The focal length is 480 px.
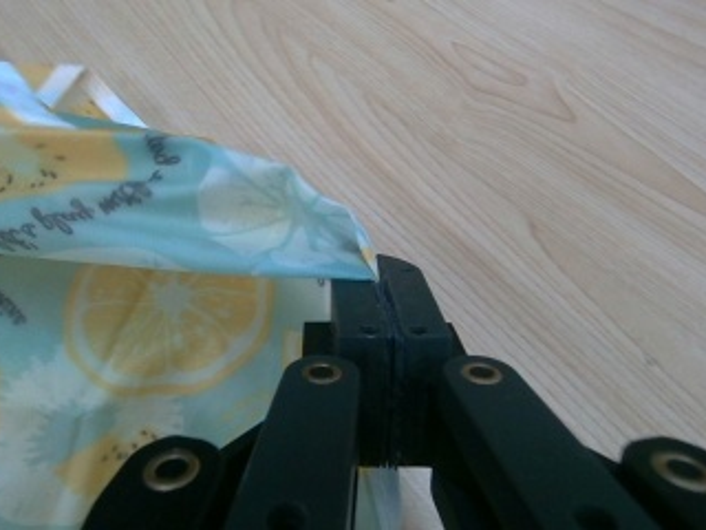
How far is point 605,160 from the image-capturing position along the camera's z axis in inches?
7.26

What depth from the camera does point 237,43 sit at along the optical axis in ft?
0.692

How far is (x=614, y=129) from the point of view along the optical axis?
0.190m

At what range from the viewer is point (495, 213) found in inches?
6.91

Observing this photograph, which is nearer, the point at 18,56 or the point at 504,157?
the point at 504,157

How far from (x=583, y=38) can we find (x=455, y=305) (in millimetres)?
137

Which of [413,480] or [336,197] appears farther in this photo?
[336,197]

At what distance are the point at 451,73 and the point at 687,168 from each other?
96 mm

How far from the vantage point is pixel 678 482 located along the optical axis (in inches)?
2.12

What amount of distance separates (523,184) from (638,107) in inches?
2.43

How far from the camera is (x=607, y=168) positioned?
18.3 centimetres

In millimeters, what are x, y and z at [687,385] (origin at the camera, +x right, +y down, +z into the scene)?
(102, 37, 151)

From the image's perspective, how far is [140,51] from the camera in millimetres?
210

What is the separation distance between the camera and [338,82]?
0.660ft

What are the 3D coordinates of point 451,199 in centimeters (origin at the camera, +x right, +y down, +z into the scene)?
(3.6, -2.4, 17.8)

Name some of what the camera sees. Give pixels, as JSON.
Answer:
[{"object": "bag", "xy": [151, 210]}]

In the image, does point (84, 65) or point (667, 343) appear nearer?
point (667, 343)

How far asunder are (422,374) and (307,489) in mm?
34
